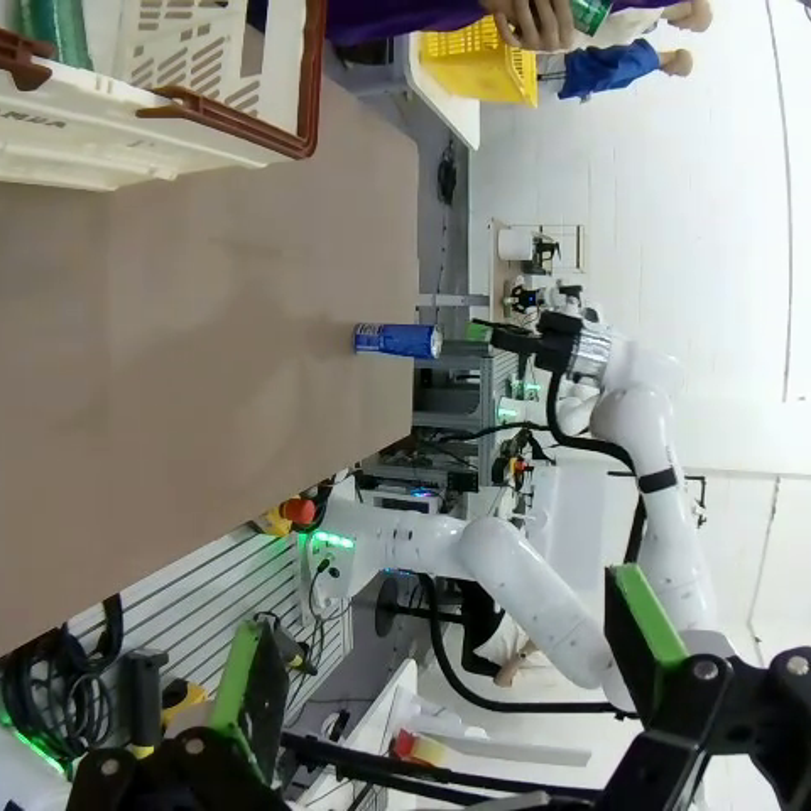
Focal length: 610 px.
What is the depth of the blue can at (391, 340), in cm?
96.5
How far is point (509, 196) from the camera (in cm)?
426.3
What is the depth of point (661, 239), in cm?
387.8
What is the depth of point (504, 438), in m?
2.91
